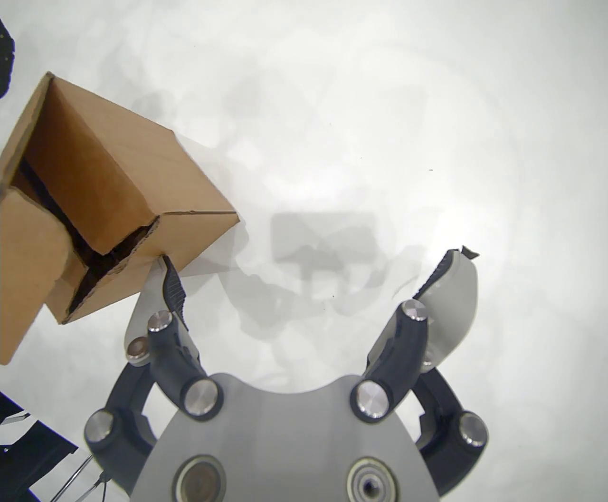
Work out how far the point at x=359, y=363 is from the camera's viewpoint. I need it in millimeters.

around 167 mm

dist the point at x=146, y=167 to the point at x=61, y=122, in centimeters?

around 3.6 cm

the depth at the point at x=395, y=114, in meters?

around 0.145 m

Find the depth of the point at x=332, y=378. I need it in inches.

around 6.7 in

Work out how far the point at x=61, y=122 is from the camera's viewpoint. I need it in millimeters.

around 89 mm

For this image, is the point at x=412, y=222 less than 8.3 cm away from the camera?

no

